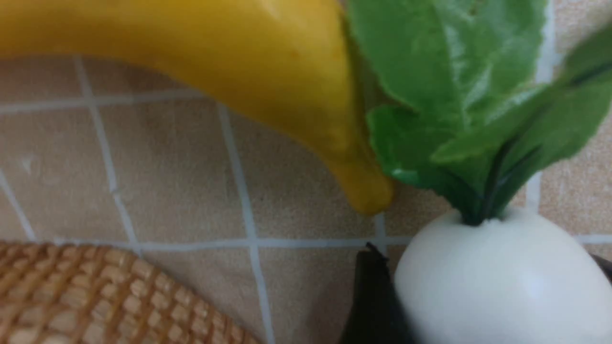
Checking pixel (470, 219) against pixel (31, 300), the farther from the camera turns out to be pixel (31, 300).
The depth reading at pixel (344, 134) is 3.6 inches.
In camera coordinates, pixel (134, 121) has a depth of 5.3 inches.
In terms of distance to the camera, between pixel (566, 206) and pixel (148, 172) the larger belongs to pixel (148, 172).
